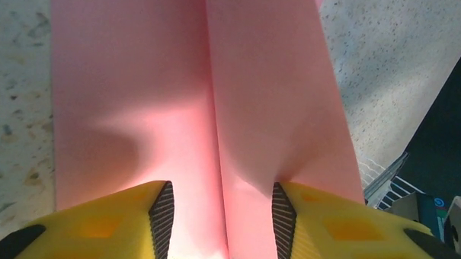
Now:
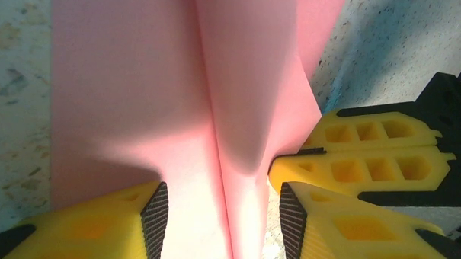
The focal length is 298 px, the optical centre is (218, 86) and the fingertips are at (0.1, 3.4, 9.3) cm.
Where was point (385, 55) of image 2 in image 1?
[376, 40]
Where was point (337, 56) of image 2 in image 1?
[330, 36]
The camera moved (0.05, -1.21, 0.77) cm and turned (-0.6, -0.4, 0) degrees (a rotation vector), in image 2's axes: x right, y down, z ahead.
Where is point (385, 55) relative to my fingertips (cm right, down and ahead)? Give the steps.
Match in image 1: (376, 40)
Lens distortion: small
Without the rotation = (376, 40) rotated by (0.6, 0.4, 0) degrees = (379, 37)
Disparity in y = 37 - 55 = -18 px
Pixels from centre = 37 - 86 = -49 px
Depth = (focal length * move down - pixels from centre * move ahead) / disparity = (298 * (-1.21) - (-49) * 0.77) / (-18) = (-360.58 - (-37.73)) / (-18) = -322.85 / (-18) = 17.9 cm
Right of the camera: about 10.2 cm
Down from the camera: about -1.9 cm
Offset = (right, down, depth) - fingertips = (10.2, -1.9, 17.9) - (0.1, 3.4, 9.3) = (10.1, -5.3, 8.6) cm
Is that point where the fingertips would close? no
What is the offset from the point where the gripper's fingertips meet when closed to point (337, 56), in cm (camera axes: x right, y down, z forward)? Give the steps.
Match in image 1: (330, 36)
Lens distortion: small
Without the rotation = (330, 36) rotated by (0.6, 0.4, 0) degrees = (333, 33)
Disparity in y = 33 - 56 = -23 px
Pixels from centre = 33 - 86 = -53 px
Depth = (focal length * move down - pixels from centre * move ahead) / disparity = (298 * (-1.21) - (-53) * 0.77) / (-23) = (-360.58 - (-40.81)) / (-23) = -319.77 / (-23) = 13.9 cm
Right of the camera = (x - centre x) * depth / focal length = (337 - 218) * 13.9 / 298 = 5.6 cm
Down from the camera = (y - centre y) * depth / focal length = (56 - 86) * 13.9 / 298 = -1.4 cm
Offset = (right, down, depth) - fingertips = (5.6, -1.4, 13.9) - (0.1, 3.4, 9.3) = (5.5, -4.8, 4.6) cm
Is that point where the fingertips would close? no
